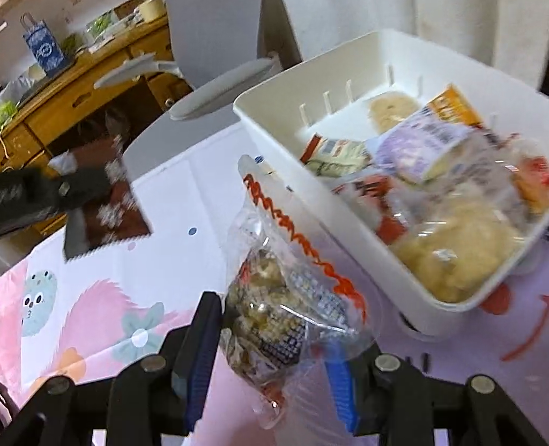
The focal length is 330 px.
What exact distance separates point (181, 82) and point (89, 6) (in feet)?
2.442

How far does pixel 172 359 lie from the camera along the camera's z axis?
0.266ft

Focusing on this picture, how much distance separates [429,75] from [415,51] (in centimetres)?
3.6

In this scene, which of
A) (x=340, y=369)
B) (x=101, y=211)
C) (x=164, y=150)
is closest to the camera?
(x=340, y=369)

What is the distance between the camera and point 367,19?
45.3cm

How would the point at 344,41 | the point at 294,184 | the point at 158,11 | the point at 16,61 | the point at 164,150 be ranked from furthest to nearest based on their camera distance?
1. the point at 16,61
2. the point at 158,11
3. the point at 164,150
4. the point at 344,41
5. the point at 294,184

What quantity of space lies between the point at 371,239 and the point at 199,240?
214mm

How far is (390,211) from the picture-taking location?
0.802 feet

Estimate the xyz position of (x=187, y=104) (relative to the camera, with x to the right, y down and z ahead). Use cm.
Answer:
(-14.9, -20.3, 52.1)

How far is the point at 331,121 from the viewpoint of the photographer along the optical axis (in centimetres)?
41.2

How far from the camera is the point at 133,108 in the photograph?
1.465m

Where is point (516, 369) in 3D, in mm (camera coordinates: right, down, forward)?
(186, 113, 183)

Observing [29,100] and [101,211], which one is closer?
[101,211]

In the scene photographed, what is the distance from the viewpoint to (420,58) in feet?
1.150

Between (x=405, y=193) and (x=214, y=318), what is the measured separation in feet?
0.635

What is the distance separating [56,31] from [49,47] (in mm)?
180

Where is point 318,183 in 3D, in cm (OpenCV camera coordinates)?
(3.2, -2.9, 23.7)

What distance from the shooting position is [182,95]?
3.800ft

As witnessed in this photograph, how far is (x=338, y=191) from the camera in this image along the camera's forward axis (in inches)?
10.40

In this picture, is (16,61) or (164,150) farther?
(16,61)

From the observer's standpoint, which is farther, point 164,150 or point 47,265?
point 164,150

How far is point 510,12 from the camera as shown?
194 mm

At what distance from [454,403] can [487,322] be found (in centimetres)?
19.7
